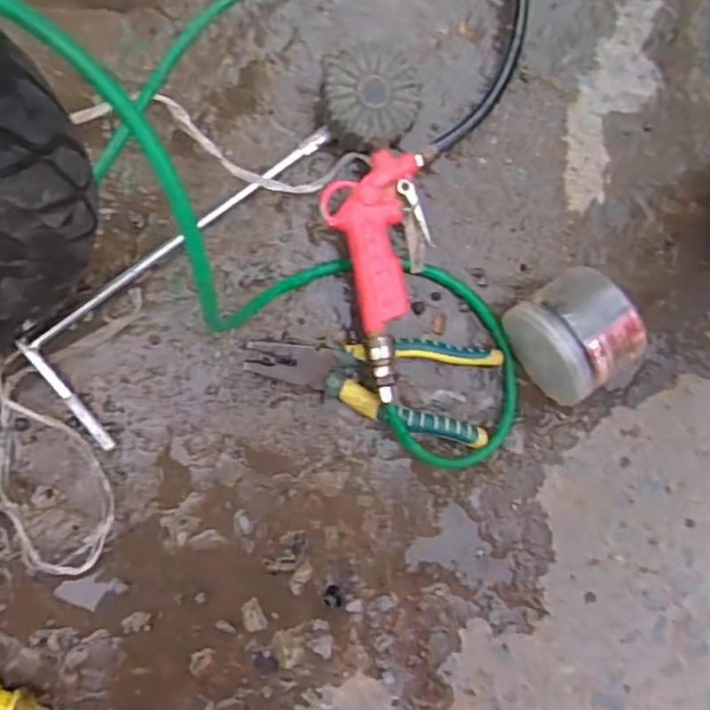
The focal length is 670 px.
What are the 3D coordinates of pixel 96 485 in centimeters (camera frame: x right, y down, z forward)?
(-18.9, 9.5, 49.0)

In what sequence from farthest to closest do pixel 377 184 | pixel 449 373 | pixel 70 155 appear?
pixel 449 373, pixel 377 184, pixel 70 155

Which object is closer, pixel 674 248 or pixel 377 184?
pixel 377 184

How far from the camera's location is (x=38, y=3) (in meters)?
0.484

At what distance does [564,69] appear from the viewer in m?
0.544

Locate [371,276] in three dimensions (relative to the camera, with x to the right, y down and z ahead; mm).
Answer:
(12, -57, 485)

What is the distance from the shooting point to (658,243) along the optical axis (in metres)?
0.564

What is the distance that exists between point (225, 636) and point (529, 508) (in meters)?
0.266

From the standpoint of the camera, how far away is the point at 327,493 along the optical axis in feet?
1.739

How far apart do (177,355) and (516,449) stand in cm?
28.2

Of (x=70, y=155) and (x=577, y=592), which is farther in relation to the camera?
(x=577, y=592)

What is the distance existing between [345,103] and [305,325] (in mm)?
164

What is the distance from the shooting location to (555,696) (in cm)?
58.5

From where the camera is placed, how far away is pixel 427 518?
54.5cm

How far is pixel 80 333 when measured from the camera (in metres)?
0.489

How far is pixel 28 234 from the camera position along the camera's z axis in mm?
283

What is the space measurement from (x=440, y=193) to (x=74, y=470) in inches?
13.67

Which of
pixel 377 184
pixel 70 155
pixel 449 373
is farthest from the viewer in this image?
pixel 449 373

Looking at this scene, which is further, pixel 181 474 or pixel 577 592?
pixel 577 592

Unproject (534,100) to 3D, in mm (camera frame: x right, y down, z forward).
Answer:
(144, -204, 539)

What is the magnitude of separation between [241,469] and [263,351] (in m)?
0.092

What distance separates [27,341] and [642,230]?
0.487 meters

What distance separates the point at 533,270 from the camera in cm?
54.2
